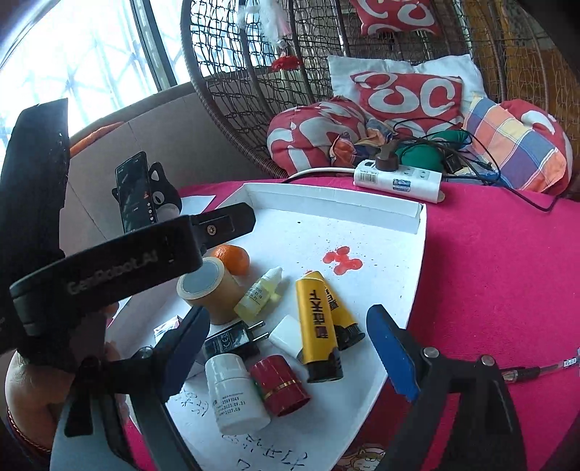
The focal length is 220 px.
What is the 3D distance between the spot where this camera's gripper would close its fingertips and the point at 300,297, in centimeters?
4.2

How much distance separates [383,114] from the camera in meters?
0.538

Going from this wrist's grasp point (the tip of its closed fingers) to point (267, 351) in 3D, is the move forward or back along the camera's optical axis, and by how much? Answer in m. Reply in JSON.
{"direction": "forward", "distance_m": 0.043}

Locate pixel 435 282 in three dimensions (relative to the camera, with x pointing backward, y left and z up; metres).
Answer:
(-0.175, -0.139, -0.035)

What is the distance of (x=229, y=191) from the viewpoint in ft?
1.353

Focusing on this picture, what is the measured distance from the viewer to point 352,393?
0.430 ft

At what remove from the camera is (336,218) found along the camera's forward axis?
0.273 m

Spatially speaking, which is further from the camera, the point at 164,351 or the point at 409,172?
the point at 409,172

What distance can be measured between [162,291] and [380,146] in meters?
0.521

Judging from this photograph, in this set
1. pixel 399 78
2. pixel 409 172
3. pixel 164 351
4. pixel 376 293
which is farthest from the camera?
pixel 399 78

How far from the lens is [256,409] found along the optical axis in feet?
0.384

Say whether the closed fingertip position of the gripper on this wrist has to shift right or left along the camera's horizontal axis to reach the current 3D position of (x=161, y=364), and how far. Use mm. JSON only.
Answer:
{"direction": "left", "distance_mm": 48}

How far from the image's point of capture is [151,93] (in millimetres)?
537

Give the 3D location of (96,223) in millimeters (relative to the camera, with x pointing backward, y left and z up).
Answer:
(-350, 415, 45)

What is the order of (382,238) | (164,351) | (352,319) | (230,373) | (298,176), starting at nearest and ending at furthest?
(164,351) → (230,373) → (352,319) → (382,238) → (298,176)

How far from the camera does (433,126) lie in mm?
487

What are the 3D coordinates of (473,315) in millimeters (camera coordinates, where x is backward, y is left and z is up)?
(-137, -162, -61)

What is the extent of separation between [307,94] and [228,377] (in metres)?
0.773

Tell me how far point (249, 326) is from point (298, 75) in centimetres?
76.5

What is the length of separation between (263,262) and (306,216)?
0.288 ft

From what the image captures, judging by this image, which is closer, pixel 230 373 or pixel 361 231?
pixel 230 373

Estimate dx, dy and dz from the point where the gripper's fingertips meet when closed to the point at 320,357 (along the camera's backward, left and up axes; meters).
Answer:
(-0.001, -0.020, -0.037)

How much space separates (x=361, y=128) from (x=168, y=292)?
1.716ft

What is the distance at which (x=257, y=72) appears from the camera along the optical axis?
0.504m

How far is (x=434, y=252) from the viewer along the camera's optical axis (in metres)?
0.198

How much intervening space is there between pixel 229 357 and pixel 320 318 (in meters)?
0.075

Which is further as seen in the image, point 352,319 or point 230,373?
point 352,319
